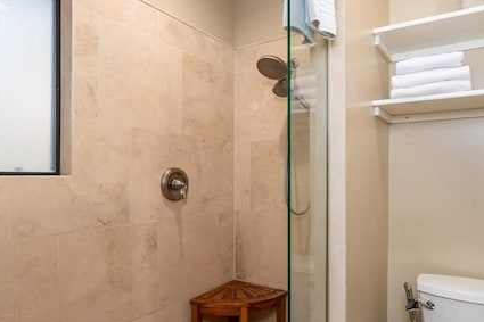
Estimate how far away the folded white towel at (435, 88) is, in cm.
133.7
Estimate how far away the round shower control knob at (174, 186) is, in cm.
177.8
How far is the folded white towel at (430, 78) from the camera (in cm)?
133.8
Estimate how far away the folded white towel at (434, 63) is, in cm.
133.3
